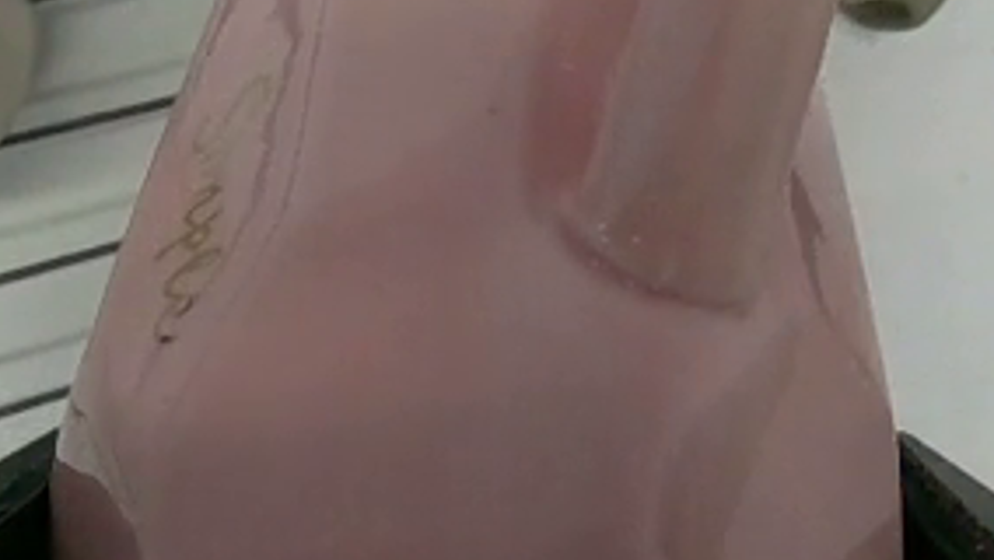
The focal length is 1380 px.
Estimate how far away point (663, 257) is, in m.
0.101
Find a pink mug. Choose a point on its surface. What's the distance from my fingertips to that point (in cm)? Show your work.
Where the fingertips would meet: at (496, 452), depth ≈ 14.9 cm
Pink mug: at (474, 491), depth ≈ 9.2 cm
Ahead = object depth - fingertip depth = 9.2 - 14.9 = -5.7 cm
Right of the fingertips ≈ 0.1 cm
Down from the fingertips ≈ -0.4 cm
Distance = √(ahead² + right² + down²) = √((-5.7)² + 0.1² + (-0.4)²) = 5.7 cm
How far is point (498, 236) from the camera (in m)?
0.102
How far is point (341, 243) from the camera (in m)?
0.103
